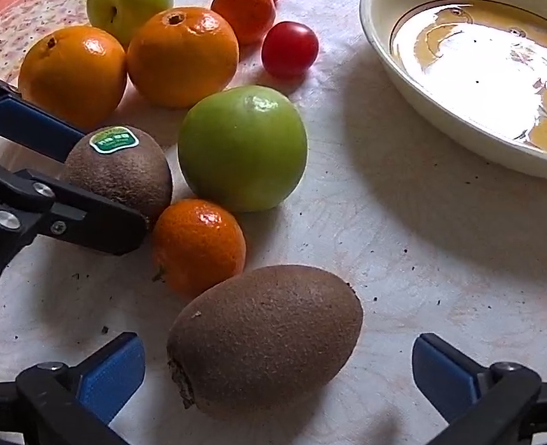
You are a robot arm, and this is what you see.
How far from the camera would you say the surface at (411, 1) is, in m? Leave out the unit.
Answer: 0.277
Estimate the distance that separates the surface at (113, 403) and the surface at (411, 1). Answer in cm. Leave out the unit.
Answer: 28.4
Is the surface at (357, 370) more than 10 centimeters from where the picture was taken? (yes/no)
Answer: yes
